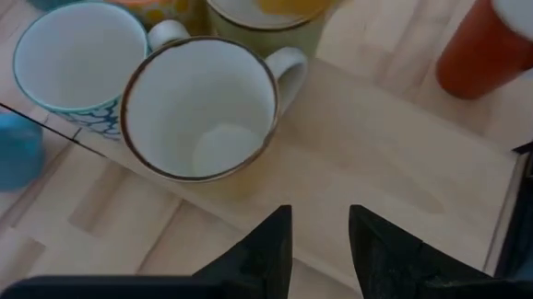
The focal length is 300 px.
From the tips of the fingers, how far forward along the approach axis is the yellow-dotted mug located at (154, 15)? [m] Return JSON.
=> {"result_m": 0.141}
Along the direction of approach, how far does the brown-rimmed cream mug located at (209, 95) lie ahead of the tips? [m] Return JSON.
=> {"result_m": 0.136}
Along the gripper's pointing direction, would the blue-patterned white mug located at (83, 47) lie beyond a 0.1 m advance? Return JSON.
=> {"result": true}
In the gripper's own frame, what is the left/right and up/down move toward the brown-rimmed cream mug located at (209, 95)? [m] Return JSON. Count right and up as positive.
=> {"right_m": -0.077, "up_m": 0.031}
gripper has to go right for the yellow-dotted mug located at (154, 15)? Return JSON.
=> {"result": false}
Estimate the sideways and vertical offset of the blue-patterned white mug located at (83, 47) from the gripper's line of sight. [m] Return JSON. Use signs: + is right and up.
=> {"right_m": -0.173, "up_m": 0.066}
